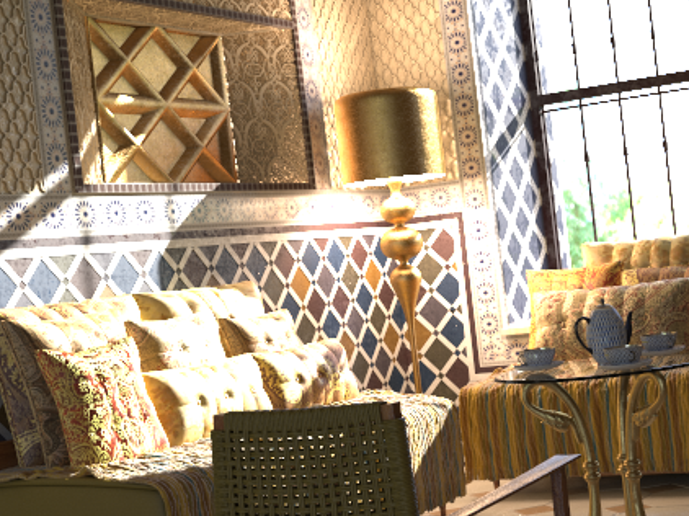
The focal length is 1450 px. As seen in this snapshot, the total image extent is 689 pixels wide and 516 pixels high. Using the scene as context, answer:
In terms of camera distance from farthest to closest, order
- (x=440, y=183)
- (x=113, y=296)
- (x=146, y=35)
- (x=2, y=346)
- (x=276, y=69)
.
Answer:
(x=440, y=183)
(x=276, y=69)
(x=146, y=35)
(x=113, y=296)
(x=2, y=346)

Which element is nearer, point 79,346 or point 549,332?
point 79,346

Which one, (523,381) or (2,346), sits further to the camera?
(2,346)

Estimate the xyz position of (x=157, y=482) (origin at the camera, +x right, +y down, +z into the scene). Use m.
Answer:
(-0.84, 1.02, 6.62)

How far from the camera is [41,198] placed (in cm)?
801

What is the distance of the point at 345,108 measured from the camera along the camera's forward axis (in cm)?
1009

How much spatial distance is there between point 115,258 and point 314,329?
81.7 inches

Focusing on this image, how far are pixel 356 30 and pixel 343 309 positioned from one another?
2184 millimetres

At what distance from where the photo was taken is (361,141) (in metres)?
10.0

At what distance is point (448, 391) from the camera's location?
11049 millimetres

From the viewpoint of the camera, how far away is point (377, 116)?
9.96 m

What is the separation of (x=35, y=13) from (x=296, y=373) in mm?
2485

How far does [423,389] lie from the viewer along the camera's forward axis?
1116 centimetres

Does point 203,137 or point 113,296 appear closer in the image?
point 113,296

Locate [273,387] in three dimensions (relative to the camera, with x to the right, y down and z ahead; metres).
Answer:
(-0.40, 0.75, 8.39)

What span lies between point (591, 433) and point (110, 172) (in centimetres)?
338

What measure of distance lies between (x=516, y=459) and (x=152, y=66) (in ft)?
11.3

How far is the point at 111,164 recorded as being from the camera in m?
8.97

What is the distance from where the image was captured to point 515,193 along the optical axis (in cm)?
1118

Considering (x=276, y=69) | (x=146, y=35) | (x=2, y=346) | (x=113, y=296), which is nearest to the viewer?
(x=2, y=346)

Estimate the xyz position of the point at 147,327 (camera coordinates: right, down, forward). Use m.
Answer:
(-1.05, 0.38, 7.91)

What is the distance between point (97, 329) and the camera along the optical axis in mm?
7636

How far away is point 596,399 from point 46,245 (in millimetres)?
3468
